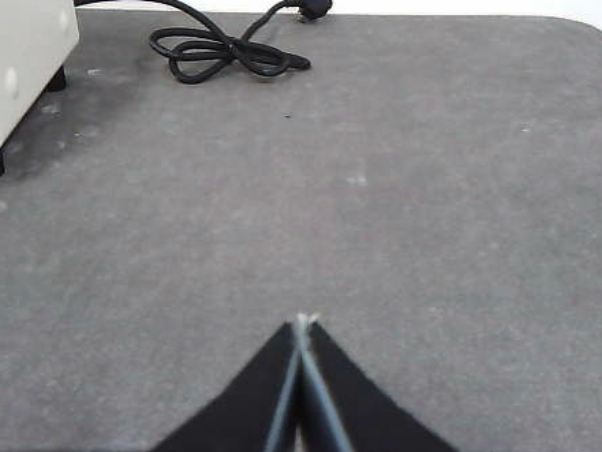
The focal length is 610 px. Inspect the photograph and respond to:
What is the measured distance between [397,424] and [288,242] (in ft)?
0.875

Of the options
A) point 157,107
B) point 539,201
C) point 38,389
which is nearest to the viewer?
point 38,389

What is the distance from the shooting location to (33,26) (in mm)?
422

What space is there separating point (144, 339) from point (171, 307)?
0.023 m

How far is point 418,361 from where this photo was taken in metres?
0.282

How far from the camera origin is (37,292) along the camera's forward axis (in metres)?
0.308

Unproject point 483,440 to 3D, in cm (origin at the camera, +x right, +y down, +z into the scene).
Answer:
(7.3, 8.6, 24.9)

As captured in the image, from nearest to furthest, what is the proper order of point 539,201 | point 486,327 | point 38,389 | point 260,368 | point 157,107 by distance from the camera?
point 260,368, point 38,389, point 486,327, point 539,201, point 157,107

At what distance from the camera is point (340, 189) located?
1.322ft

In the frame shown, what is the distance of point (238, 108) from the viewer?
49.9cm

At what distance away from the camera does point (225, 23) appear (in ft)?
2.226

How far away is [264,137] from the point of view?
45.9cm

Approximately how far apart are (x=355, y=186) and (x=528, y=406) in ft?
0.607

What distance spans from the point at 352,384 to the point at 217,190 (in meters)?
0.307

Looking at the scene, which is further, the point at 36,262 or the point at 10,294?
the point at 36,262

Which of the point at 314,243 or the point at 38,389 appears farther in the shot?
the point at 314,243

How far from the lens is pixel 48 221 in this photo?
35.7 cm

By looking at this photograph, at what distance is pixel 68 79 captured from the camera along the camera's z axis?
530mm

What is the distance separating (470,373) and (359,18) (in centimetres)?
53.7

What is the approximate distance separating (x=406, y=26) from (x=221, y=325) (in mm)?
514

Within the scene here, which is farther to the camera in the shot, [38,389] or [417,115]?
[417,115]

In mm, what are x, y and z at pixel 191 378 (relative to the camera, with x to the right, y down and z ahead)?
(-47, 66, 267)

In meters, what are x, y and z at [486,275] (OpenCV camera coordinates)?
(0.101, 0.027, 0.336)
